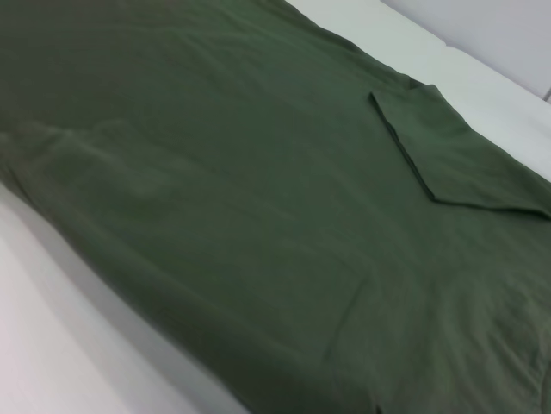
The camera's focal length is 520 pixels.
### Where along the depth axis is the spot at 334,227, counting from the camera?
About 34.3 cm.

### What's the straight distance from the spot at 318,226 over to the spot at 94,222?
About 13.9 cm.

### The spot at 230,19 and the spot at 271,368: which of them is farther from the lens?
The spot at 230,19.

